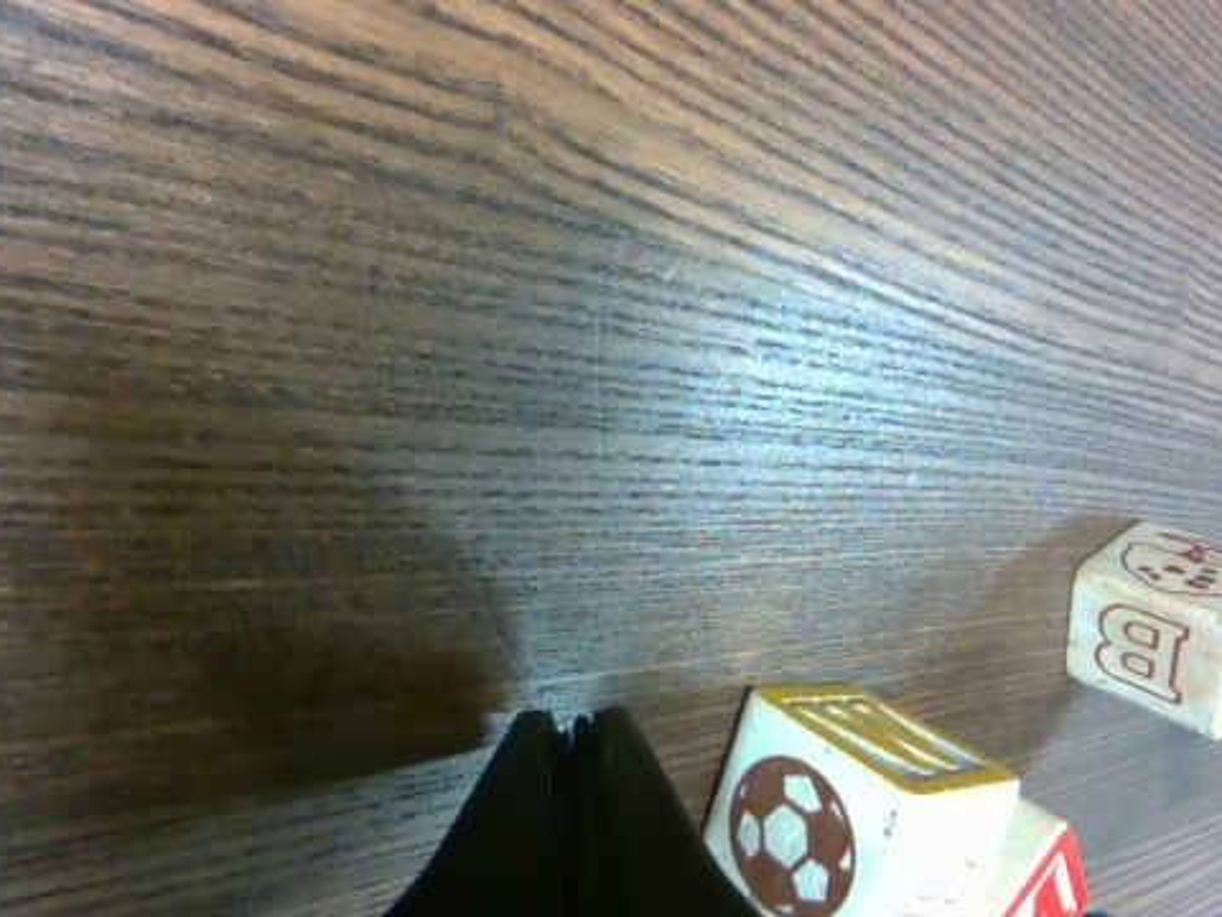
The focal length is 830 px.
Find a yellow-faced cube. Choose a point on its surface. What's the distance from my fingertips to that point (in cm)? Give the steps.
Where the fingertips would meet: pixel (571, 754), depth ~ 9.5 cm
Yellow-faced cube: pixel (864, 806), depth ~ 10.6 cm
Ahead = object depth - fingertip depth = 10.6 - 9.5 = 1.1 cm
Right of the fingertips ~ 3.8 cm
Down from the fingertips ~ 1.1 cm
Total distance = sqrt(ahead**2 + right**2 + down**2) = sqrt(1.1**2 + 3.8**2 + 1.1**2) = 4.1 cm
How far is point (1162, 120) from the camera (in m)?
0.153
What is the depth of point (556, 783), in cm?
8.4
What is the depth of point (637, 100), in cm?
9.1
